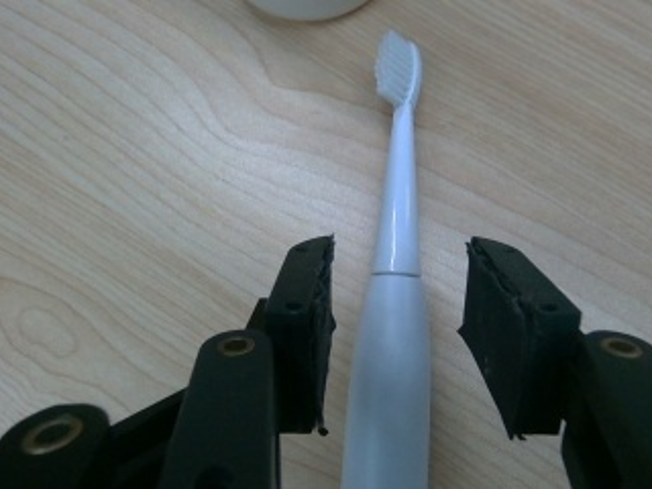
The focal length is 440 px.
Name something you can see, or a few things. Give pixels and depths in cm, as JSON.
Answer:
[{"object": "electric toothbrush", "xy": [392, 306], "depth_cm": 13.3}]

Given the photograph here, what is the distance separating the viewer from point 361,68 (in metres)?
0.16

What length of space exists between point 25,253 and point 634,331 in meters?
0.21

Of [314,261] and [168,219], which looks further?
[168,219]

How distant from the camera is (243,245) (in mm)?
158

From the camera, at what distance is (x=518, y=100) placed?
6.05 inches

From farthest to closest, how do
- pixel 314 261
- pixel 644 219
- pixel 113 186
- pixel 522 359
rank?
pixel 113 186 → pixel 644 219 → pixel 314 261 → pixel 522 359

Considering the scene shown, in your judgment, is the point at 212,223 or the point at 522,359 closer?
the point at 522,359

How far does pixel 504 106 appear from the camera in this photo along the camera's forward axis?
0.506 feet

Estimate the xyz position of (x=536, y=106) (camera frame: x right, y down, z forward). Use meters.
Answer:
(0.076, -0.049, 0.152)

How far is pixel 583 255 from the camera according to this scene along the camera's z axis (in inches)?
5.56

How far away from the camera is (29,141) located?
177 mm

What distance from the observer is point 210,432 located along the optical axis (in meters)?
0.05

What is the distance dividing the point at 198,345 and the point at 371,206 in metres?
0.07

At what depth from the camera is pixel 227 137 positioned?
6.54 inches

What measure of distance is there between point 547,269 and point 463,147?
0.05 m

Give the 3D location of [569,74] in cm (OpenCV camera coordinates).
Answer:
(8.8, -6.2, 15.3)
